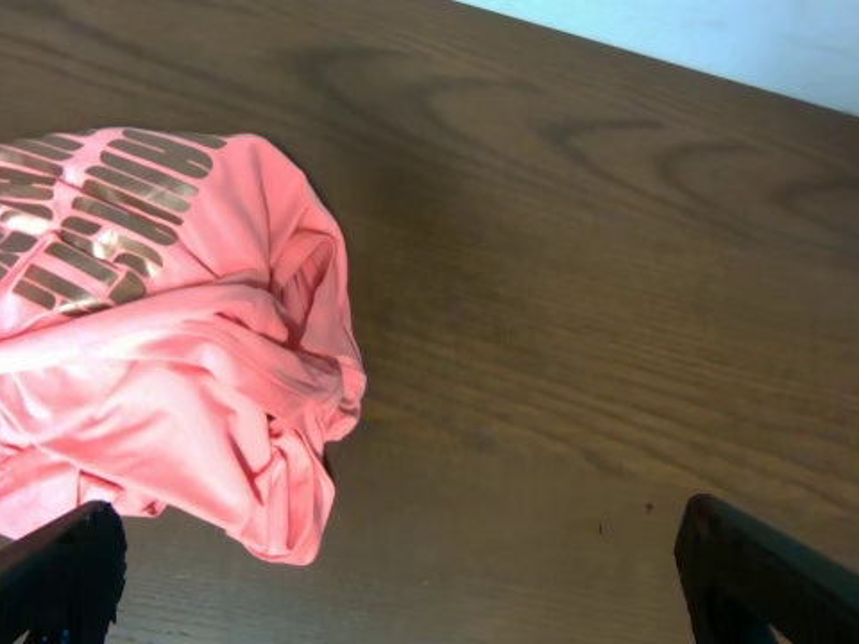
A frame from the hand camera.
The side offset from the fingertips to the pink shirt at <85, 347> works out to 16.0 cm left.
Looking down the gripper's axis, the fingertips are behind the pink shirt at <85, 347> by 19.7 cm.
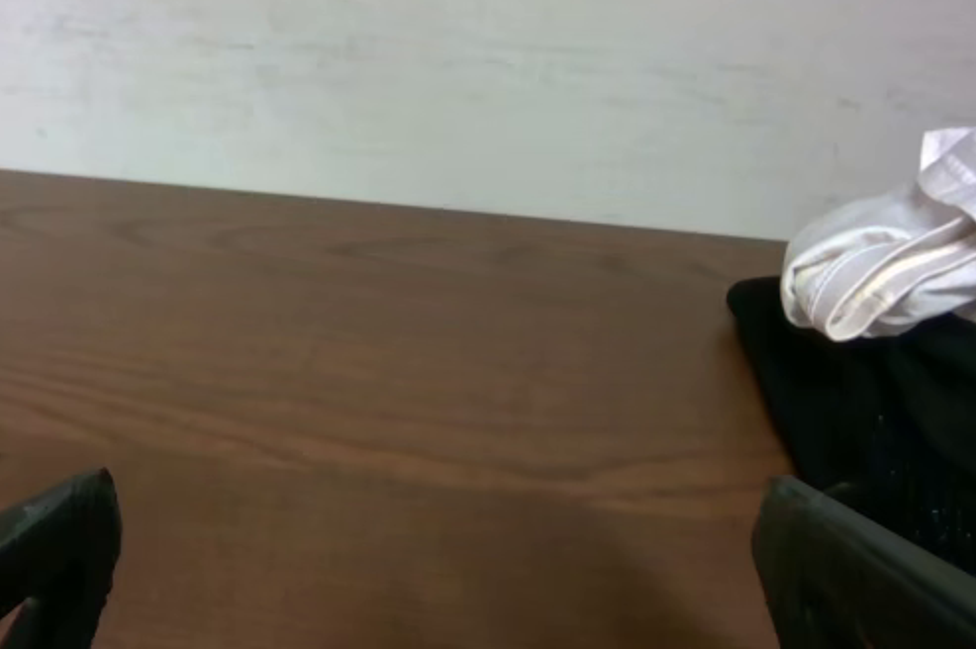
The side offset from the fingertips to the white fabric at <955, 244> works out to 22.2 cm right.
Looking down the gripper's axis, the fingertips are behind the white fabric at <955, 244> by 18.8 cm.
